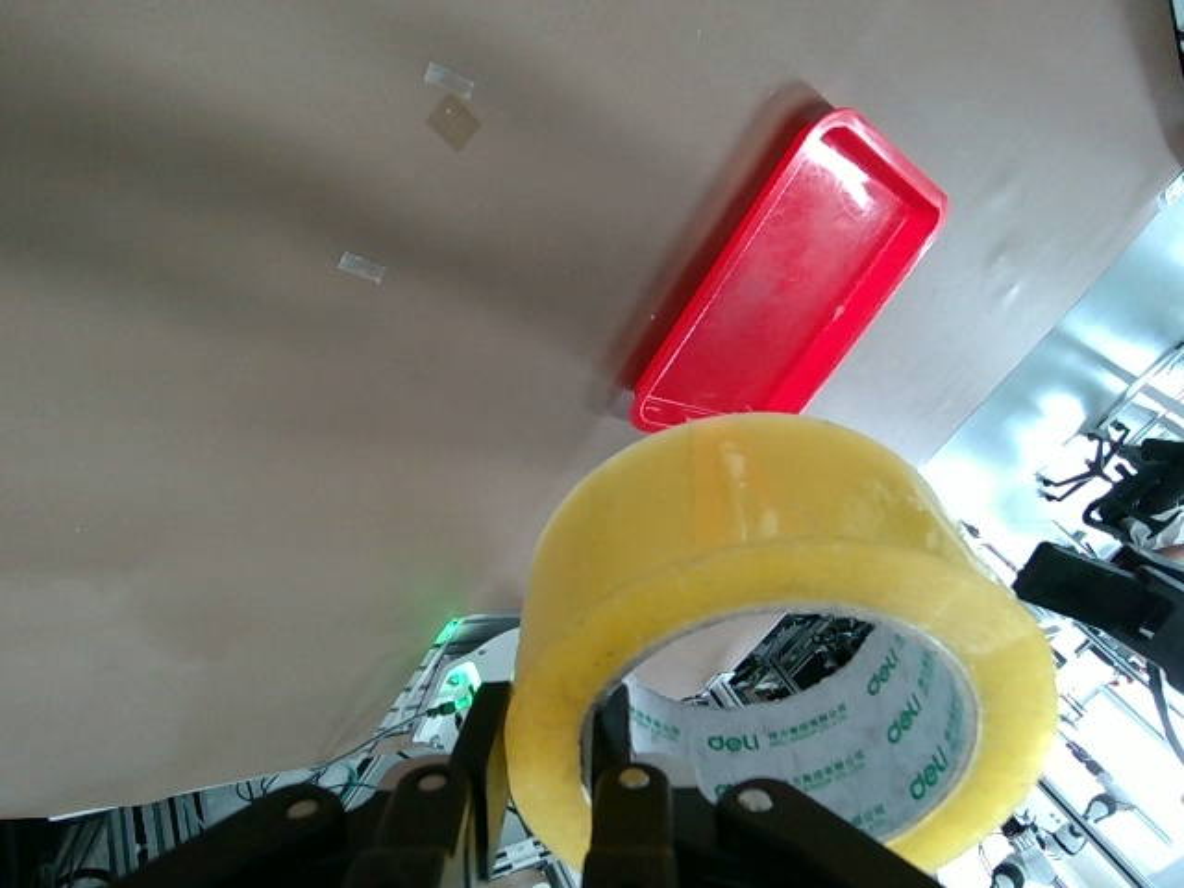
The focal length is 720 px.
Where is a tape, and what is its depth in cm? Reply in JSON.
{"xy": [726, 517], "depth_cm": 12.1}
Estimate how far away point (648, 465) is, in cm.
14.2
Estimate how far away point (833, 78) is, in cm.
59.2
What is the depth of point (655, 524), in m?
0.127
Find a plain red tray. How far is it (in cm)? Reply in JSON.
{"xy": [844, 217], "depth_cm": 70.3}
